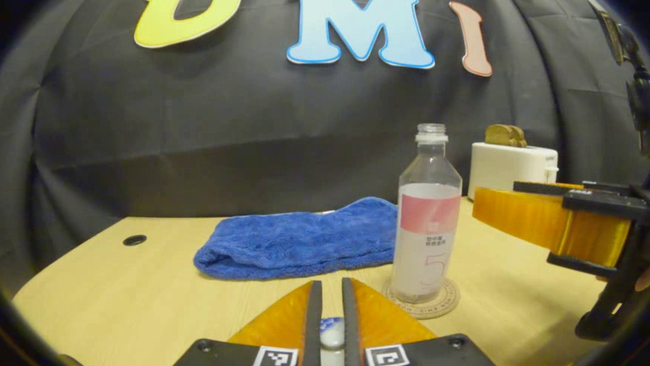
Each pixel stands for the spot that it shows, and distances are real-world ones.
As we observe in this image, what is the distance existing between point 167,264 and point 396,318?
0.378 m

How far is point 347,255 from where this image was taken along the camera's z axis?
0.328 meters

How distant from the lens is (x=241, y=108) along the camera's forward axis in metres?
0.494

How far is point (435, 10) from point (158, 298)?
997 mm

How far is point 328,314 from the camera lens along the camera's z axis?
229mm

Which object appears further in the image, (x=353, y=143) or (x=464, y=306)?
(x=353, y=143)

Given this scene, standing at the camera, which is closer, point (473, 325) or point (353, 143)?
point (473, 325)

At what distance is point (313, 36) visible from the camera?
1.572ft

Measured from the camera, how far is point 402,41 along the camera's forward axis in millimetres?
505

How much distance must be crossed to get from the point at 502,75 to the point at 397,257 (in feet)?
2.615

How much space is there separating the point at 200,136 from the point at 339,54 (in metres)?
0.398

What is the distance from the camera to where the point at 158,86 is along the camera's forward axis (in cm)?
43.7

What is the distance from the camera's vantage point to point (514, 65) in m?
0.558

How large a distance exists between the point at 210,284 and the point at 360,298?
10.22 inches

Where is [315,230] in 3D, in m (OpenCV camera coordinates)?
(-0.016, 0.091, 0.392)

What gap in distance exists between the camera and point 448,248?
0.198 m

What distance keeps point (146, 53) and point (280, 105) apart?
16.52 inches

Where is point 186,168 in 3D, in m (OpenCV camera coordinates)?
(-0.328, -0.039, 0.499)

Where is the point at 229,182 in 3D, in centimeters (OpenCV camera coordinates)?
(-22.3, -0.1, 52.7)

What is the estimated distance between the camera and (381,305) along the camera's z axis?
10.3cm

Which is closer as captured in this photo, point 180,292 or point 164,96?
point 180,292

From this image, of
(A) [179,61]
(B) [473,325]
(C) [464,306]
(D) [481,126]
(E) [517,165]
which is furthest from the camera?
(D) [481,126]

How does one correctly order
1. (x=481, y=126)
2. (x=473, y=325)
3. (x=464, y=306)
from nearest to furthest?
(x=473, y=325), (x=464, y=306), (x=481, y=126)
